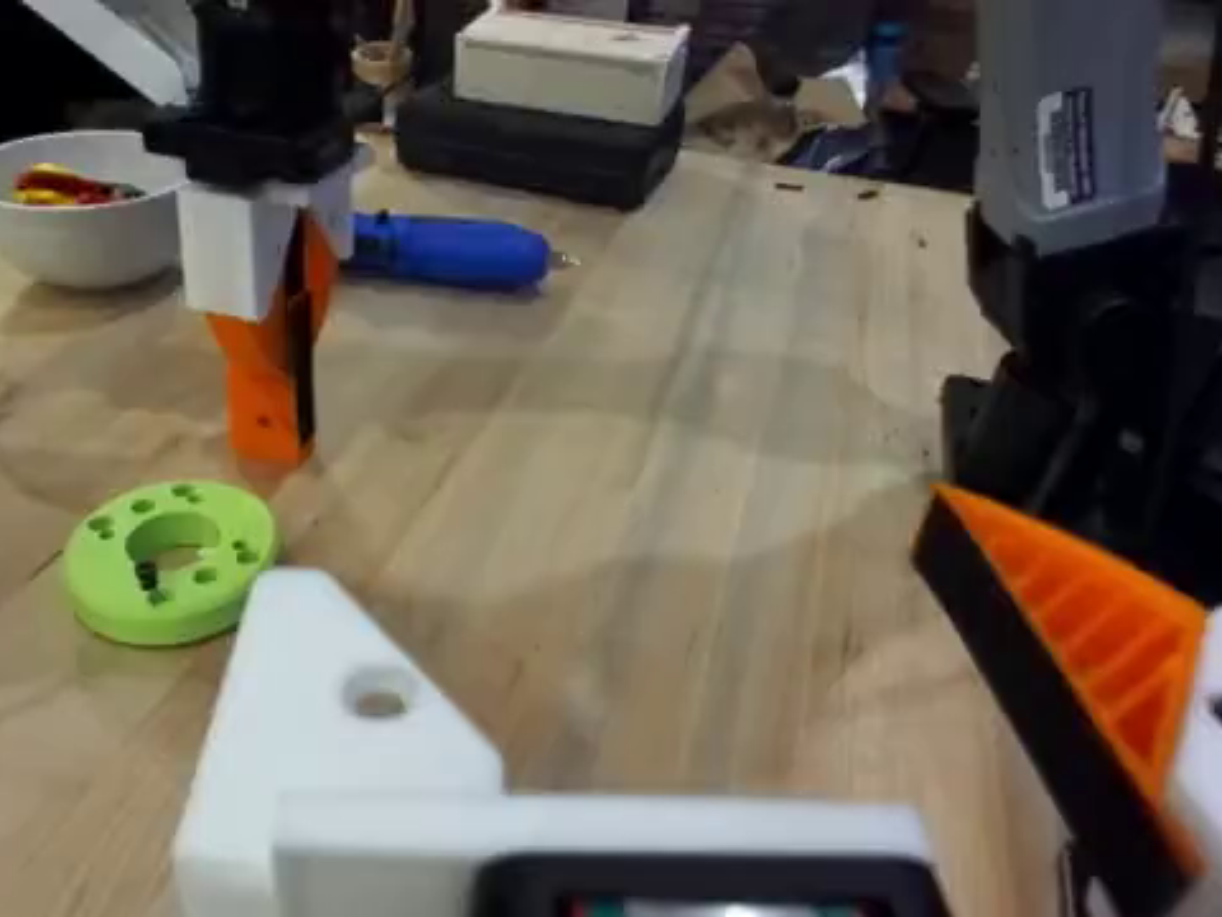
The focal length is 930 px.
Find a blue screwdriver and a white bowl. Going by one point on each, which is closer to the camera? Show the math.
Blue screwdriver: at (431, 250), depth ≈ 62.9 cm
White bowl: at (98, 245), depth ≈ 56.8 cm
Compare the depths: 56.8 < 62.9
Closer to the camera: white bowl
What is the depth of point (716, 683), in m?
0.371
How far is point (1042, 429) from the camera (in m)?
0.438
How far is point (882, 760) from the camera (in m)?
0.346
